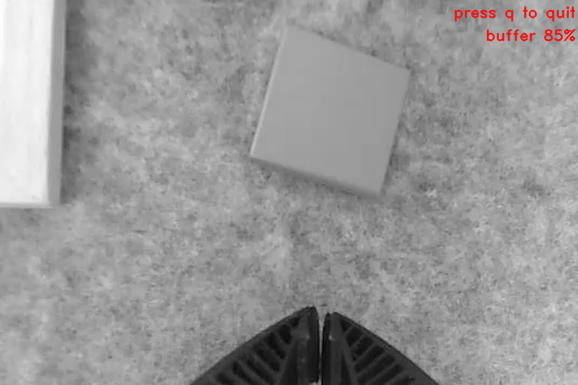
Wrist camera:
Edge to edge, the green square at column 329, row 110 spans 3.5 centimetres.
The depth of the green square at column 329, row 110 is 12.3 centimetres.
